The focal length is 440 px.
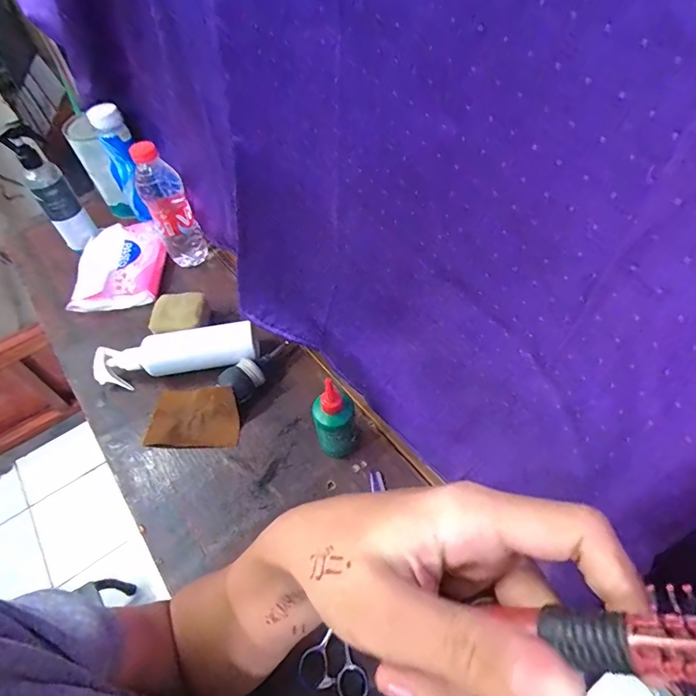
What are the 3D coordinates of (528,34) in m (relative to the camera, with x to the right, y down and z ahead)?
(0.066, -0.115, 0.161)

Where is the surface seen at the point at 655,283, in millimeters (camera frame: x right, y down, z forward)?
(112, -24, 161)

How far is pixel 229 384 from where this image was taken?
494mm

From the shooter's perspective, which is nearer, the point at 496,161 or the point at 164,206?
the point at 496,161

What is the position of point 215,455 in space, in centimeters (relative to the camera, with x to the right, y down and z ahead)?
(-14.6, 11.9, 48.6)

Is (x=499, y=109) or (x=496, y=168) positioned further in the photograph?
(x=496, y=168)

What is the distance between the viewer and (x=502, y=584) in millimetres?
158

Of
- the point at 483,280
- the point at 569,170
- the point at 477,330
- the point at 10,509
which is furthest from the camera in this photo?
the point at 10,509

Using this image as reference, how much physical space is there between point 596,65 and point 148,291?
0.59 metres

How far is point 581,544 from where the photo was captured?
14.1 centimetres

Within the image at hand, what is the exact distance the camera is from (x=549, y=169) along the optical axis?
0.606 feet

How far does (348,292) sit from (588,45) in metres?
0.28

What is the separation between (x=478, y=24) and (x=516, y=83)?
0.03 m

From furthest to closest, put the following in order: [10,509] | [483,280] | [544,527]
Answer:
1. [10,509]
2. [483,280]
3. [544,527]

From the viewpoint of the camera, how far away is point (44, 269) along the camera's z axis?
2.662 feet

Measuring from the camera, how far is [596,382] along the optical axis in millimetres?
202

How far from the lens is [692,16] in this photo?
0.12 m

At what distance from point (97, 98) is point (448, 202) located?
628 millimetres

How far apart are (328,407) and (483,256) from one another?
0.716 feet

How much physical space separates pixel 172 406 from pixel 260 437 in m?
0.12

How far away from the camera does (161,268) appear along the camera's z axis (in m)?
0.65

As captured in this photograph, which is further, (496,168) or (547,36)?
(496,168)

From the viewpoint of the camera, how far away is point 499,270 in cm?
23.9
